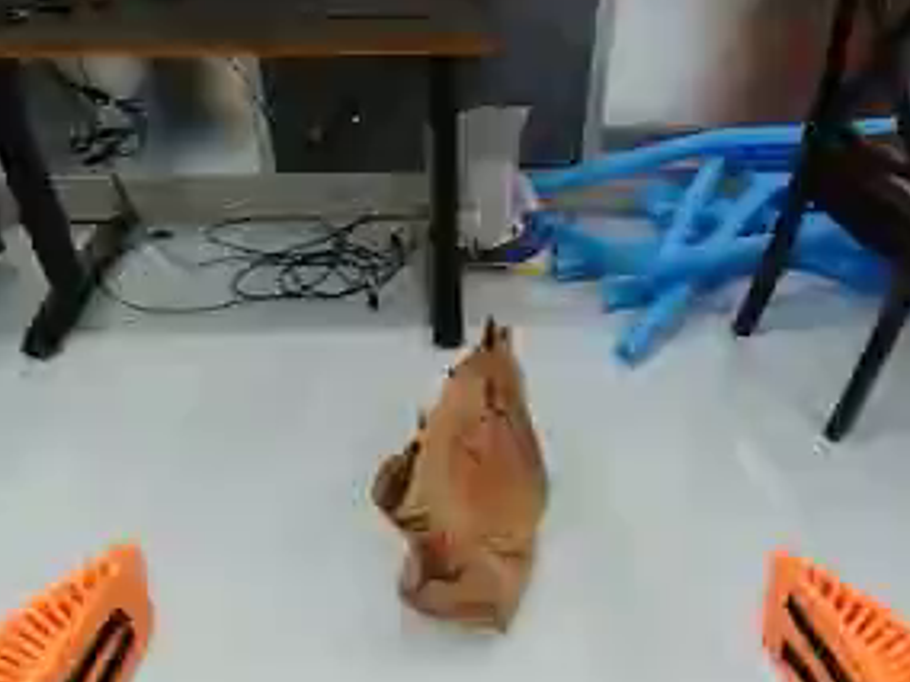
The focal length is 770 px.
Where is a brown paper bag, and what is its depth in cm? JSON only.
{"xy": [469, 488], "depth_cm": 110.9}
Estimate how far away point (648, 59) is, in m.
1.927
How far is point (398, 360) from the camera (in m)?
1.661
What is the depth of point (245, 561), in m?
1.252
